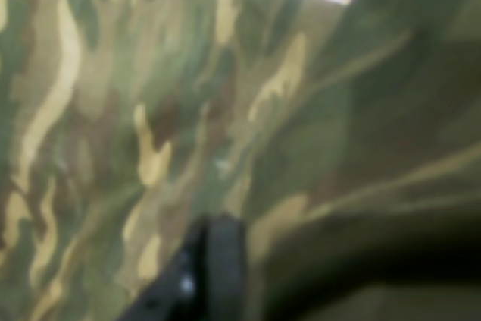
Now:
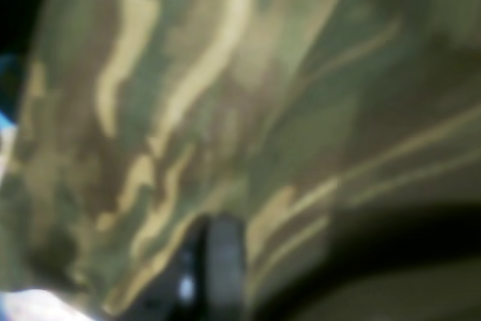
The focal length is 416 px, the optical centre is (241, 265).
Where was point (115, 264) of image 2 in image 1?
[16, 296]
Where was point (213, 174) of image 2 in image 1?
[83, 199]
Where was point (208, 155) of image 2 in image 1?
[71, 183]
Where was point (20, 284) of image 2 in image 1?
out of view
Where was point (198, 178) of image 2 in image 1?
[70, 205]
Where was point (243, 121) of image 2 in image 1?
[94, 147]
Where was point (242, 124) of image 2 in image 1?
[94, 151]
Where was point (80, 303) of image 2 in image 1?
out of view
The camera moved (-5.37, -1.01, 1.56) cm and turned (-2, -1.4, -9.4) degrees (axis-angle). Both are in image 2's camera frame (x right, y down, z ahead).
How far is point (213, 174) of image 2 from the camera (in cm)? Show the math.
Match in image 1: (83, 199)
Lens distortion: small
With the camera's turn undone = (83, 199) rotated by (2, 1.4, 9.4) degrees = (107, 161)
Disparity in x = 107 - 213 = -106 px
Pixels from centre = 107 - 241 = -134 px
Depth = (focal length · move right - pixels from centre · move ahead) / disparity = (416 · (-5.37) - (-134) · 1.56) / (-106) = (-2233.92 - (-209.04)) / (-106) = -2024.88 / (-106) = 19.1 cm
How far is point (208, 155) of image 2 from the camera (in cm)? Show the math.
Match in image 1: (71, 183)
Lens distortion: small
With the camera's turn undone = (71, 183) rotated by (2, 1.4, 9.4) degrees = (98, 143)
Disparity in x = 98 - 208 = -110 px
Pixels from centre = 98 - 241 = -143 px
Depth = (focal length · move right - pixels from centre · move ahead) / disparity = (416 · (-5.37) - (-143) · 1.56) / (-110) = (-2233.92 - (-223.08)) / (-110) = -2010.84 / (-110) = 18.3 cm
